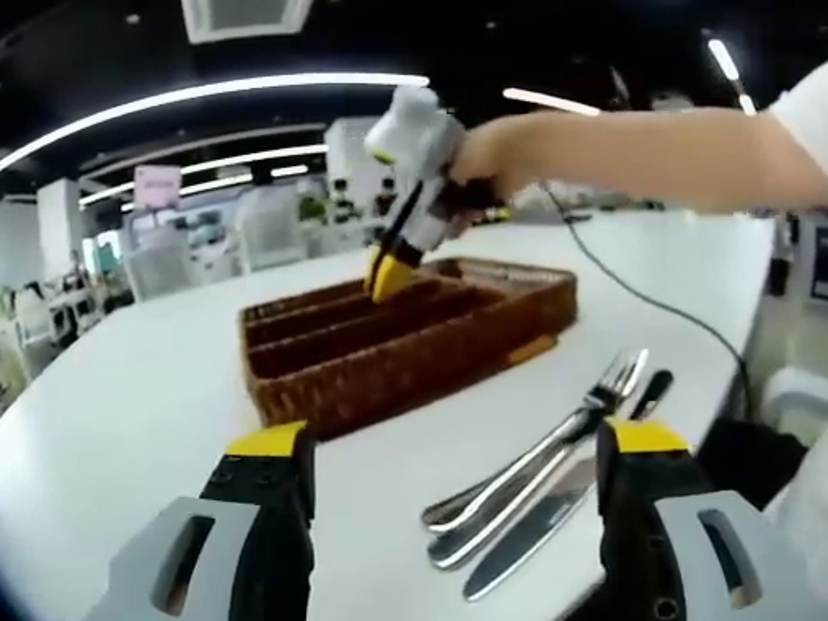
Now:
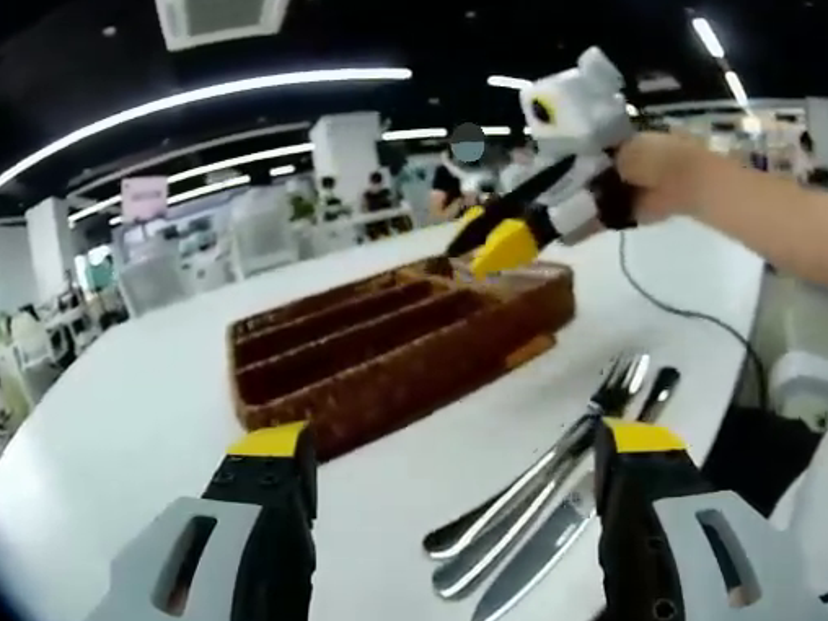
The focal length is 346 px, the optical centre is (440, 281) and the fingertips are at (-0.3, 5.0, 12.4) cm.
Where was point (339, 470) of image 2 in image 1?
[342, 448]
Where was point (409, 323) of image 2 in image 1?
[418, 315]
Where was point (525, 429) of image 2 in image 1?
[523, 418]
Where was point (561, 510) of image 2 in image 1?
[555, 492]
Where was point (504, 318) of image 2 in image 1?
[509, 315]
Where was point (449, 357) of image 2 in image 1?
[454, 348]
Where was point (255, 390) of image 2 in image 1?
[266, 367]
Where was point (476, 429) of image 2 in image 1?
[477, 415]
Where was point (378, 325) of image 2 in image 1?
[387, 316]
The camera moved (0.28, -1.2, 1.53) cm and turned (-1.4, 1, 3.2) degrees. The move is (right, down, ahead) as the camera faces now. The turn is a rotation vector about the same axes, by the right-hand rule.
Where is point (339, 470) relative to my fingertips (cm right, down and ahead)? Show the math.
In image 1: (342, 448)
Lens distortion: too large to triangulate
Depth by eye ≈ 19.4 cm
Right of the camera ≈ -6.6 cm
Down from the camera ≈ 12.3 cm
From the fingertips = (right, down, depth) - fingertips = (-6.6, 12.3, 19.4) - (-0.3, 5.0, 12.4) = (-6.3, 7.3, 7.0) cm
Between the fingers? no
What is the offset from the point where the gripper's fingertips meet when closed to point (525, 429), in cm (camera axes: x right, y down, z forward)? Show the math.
In image 1: (523, 418)
Lens distortion: too large to triangulate
Depth by eye ≈ 20.8 cm
Right of the camera ≈ 5.5 cm
Down from the camera ≈ 9.7 cm
From the fingertips = (right, down, depth) - fingertips = (5.5, 9.7, 20.8) - (-0.3, 5.0, 12.4) = (5.8, 4.7, 8.4) cm
Between the fingers? no
